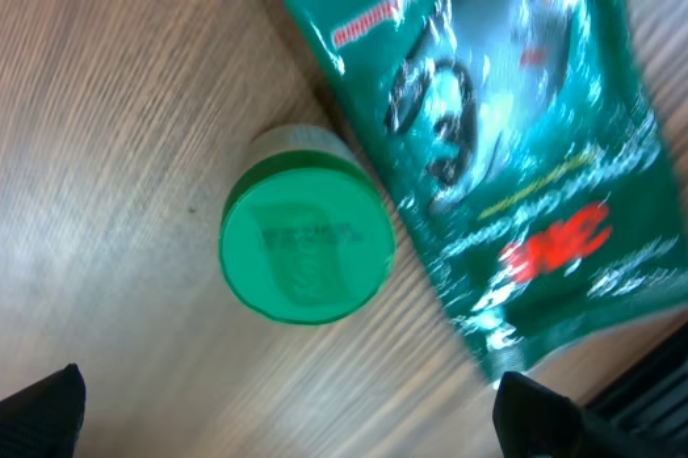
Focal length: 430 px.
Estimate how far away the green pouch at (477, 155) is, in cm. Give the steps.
True size ~ 13.5 cm
Edge pixels: (389, 192), (642, 87)
Size in pixels = sqrt((642 - 389)**2 + (192 - 87)**2) = 274 px
Distance = focal length * true size / size in pixels = 430 * 13.5 / 274 = 21.2 cm
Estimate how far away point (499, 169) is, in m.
0.222
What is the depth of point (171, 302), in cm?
26.6
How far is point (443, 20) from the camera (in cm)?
19.3
